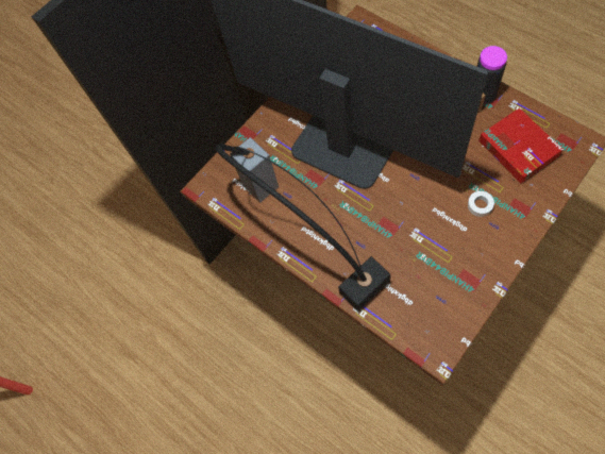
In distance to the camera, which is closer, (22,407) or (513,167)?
(513,167)

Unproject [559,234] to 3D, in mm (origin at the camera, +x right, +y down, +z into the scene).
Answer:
(867, 25, 1988)

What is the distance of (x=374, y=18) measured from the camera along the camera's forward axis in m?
1.589

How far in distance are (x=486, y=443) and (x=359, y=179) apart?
92.8 cm

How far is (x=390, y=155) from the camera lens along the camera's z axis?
55.69 inches

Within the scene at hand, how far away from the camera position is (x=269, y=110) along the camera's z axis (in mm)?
1503

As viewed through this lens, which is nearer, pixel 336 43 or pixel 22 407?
pixel 336 43

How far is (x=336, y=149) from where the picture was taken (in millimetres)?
1406

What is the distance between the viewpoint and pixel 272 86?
1369 millimetres

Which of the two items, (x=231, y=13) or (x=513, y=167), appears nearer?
(x=231, y=13)

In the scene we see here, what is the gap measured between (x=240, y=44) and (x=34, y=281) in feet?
4.235

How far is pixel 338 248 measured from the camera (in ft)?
3.729

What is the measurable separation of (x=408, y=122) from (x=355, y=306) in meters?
0.393

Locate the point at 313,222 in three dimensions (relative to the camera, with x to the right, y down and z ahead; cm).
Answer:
(2.0, -0.8, 111.0)

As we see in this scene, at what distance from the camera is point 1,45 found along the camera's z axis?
101.97 inches

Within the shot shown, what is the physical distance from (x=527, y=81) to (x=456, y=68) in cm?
142.9

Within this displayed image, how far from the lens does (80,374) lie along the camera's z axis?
197.2 cm
